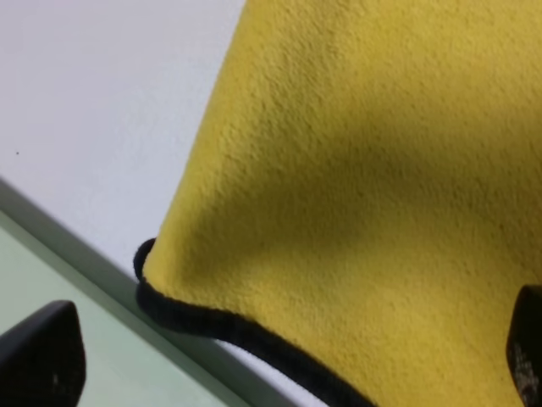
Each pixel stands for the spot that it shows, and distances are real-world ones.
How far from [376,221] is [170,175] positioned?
8.2cm

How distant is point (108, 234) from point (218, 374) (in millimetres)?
71

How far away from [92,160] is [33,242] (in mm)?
55

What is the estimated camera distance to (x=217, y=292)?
0.520 ft

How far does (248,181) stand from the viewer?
14.8 centimetres

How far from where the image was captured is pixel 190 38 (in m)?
0.179

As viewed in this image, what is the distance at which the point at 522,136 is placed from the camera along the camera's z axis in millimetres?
135

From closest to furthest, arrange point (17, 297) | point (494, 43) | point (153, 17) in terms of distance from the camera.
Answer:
point (494, 43)
point (153, 17)
point (17, 297)

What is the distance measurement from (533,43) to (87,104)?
0.156m

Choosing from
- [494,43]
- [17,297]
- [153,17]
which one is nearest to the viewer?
[494,43]

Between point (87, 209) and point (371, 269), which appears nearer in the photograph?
point (371, 269)

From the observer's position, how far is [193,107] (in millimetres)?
184

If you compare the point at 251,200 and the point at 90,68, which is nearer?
the point at 251,200

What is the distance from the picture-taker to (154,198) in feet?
0.649

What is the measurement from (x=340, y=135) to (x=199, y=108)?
2.37 inches

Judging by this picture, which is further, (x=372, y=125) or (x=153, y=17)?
(x=153, y=17)

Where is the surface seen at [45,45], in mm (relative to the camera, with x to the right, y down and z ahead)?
(-89, -62, 207)

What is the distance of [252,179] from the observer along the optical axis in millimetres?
148

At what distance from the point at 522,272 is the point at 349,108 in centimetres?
6.5

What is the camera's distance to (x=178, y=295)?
0.519 ft

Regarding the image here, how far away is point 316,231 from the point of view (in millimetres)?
154

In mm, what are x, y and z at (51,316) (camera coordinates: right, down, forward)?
(-40, 21, 95)

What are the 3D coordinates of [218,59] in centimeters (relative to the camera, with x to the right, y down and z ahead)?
(-1.8, -4.8, 17.7)
